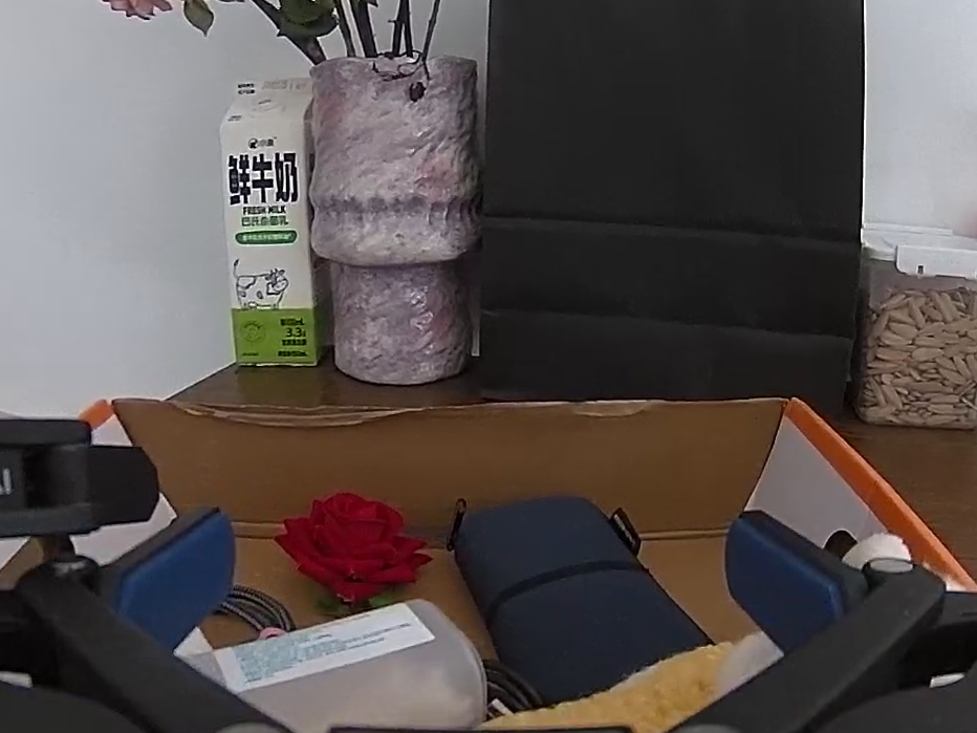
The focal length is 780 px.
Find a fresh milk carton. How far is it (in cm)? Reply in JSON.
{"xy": [262, 134], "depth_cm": 58.3}
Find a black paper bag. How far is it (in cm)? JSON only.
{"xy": [676, 87], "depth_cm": 47.4}
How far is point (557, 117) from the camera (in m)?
0.502
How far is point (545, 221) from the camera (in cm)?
51.8
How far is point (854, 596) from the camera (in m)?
0.088
